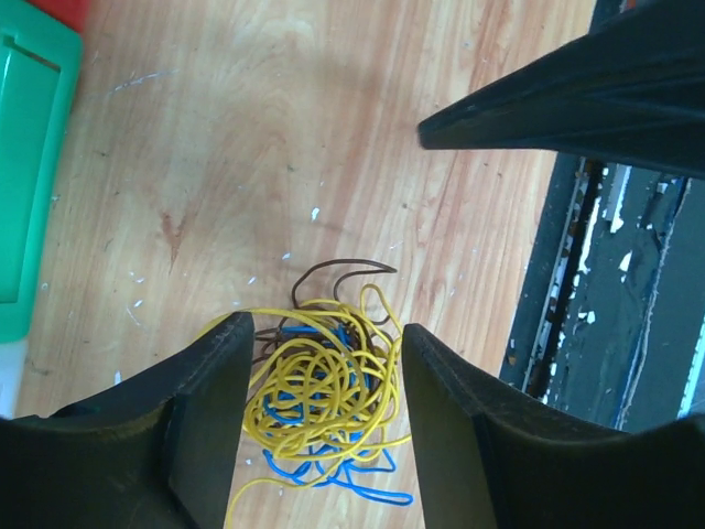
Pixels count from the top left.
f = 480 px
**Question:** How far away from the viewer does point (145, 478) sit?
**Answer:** 2.5 in

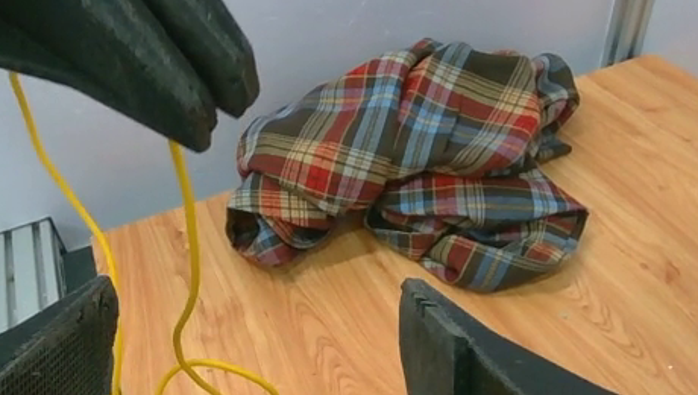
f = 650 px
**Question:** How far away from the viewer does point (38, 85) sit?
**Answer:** 23.1 in

